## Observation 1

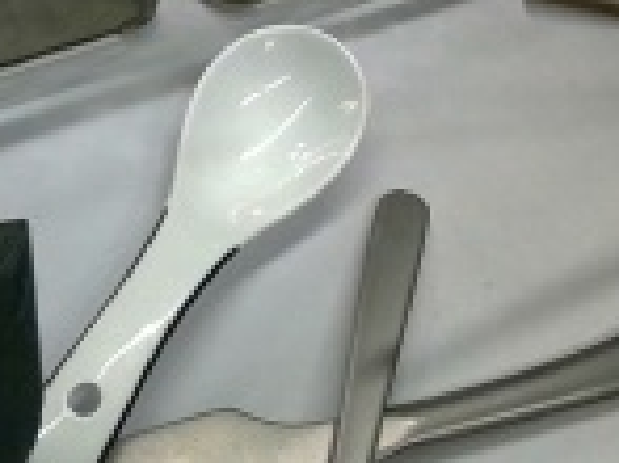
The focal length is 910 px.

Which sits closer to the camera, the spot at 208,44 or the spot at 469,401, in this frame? the spot at 469,401
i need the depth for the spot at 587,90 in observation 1 ~28.8 centimetres
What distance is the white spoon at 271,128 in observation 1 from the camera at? ~22.2 centimetres
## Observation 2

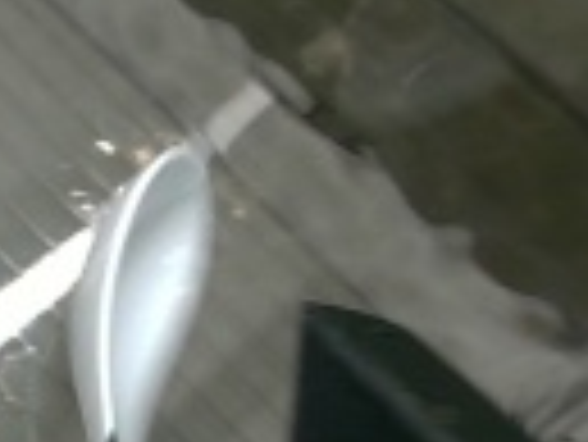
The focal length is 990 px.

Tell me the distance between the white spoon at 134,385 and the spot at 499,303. ~9.3 centimetres
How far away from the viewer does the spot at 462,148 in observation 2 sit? ~21.6 centimetres
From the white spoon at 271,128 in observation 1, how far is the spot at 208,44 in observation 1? ~4.5 centimetres
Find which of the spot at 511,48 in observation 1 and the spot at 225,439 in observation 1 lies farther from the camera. the spot at 511,48 in observation 1
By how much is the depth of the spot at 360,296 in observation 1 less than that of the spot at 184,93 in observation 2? 3.7 centimetres
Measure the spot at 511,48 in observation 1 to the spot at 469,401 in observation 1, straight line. ~13.4 centimetres
